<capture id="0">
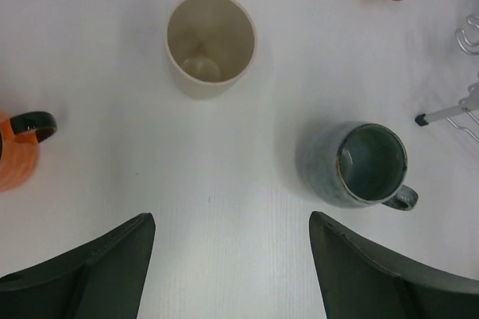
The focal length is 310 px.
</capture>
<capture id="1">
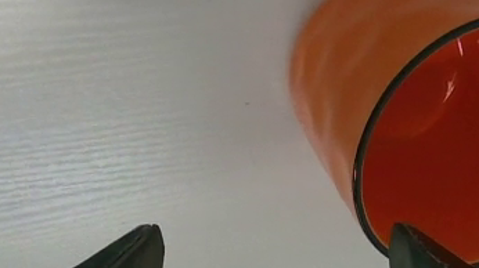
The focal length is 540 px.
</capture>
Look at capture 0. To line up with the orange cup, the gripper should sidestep left.
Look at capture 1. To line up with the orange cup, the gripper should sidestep right.
